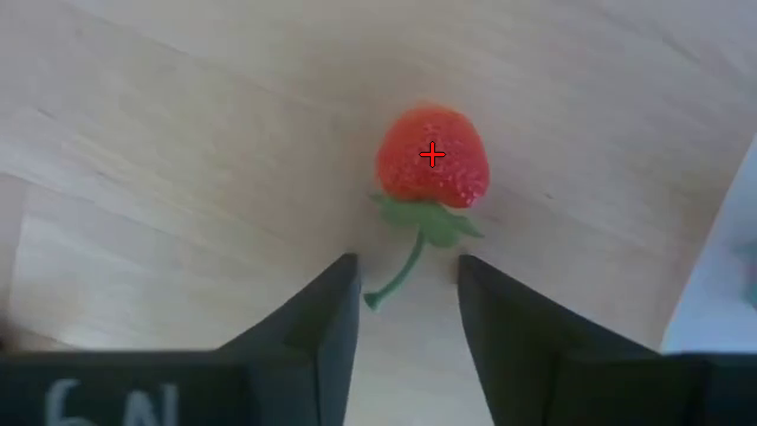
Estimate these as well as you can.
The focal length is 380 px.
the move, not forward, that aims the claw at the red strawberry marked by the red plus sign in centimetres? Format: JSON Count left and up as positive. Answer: {"left_cm": -0.2, "up_cm": 3.6}
